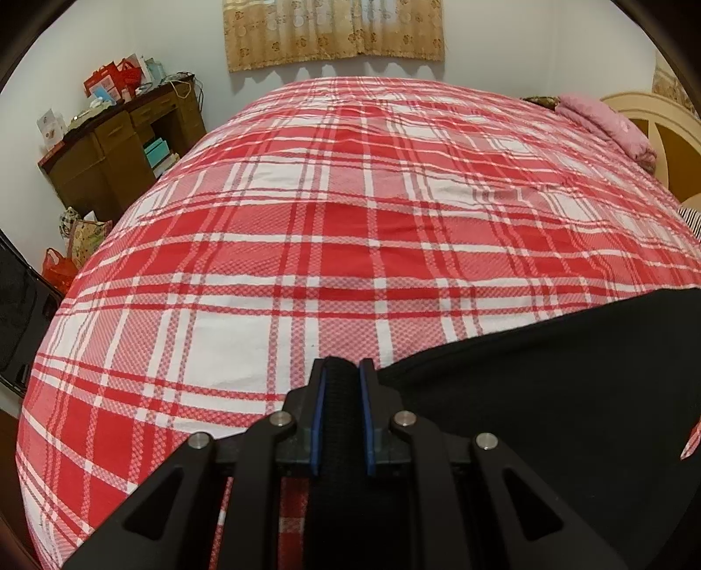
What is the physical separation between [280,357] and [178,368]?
5.4cm

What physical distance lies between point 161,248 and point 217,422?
0.140 metres

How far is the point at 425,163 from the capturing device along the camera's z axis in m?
0.256

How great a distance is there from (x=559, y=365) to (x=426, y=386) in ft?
0.268

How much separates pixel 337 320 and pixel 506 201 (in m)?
0.217

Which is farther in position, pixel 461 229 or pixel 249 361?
pixel 461 229

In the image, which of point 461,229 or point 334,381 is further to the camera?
point 461,229

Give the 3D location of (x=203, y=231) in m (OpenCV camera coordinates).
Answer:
(-0.101, -0.050, 0.172)

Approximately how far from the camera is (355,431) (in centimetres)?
9.3

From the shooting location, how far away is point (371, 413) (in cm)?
8.0

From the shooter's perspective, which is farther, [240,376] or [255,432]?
[240,376]

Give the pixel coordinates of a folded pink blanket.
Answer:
(605, 123)

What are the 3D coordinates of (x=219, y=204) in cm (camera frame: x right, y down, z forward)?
(-10.0, -7.7, 19.1)

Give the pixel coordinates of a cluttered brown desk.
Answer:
(118, 145)

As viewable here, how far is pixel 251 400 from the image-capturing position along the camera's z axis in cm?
10.7

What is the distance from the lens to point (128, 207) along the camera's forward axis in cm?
100.7

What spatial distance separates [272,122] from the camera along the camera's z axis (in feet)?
1.058

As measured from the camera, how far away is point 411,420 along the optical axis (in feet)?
0.246

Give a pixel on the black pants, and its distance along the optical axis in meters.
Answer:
(548, 386), 0.101 meters

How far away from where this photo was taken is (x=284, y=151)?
248 millimetres
